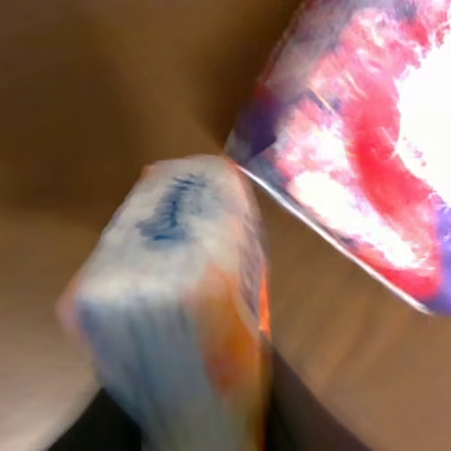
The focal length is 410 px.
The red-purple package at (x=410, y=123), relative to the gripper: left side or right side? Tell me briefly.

Right for the red-purple package.

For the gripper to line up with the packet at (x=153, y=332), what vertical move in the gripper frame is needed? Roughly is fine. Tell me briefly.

3 cm up in the wrist view.

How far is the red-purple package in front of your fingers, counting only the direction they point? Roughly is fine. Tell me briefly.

Approx. 7 cm.

